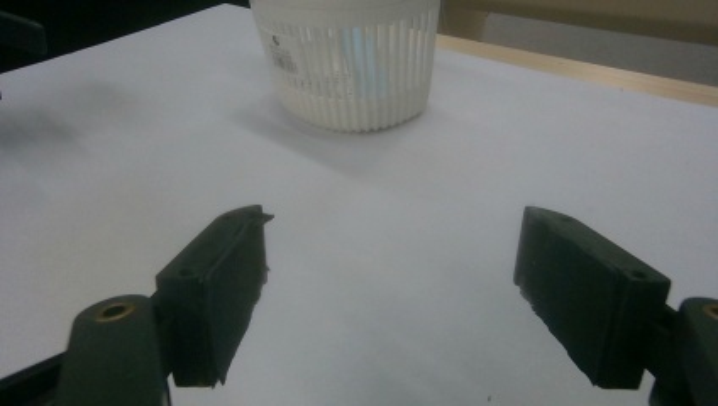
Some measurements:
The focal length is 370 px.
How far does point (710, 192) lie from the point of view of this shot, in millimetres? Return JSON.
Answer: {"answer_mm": 227}
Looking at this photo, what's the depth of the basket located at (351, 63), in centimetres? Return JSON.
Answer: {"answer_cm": 26.0}
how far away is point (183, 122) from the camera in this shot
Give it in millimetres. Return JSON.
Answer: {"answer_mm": 335}
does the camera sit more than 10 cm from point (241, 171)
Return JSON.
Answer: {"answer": true}
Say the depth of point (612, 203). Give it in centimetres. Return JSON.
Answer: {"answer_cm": 22.5}
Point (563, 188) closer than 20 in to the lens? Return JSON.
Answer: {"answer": true}
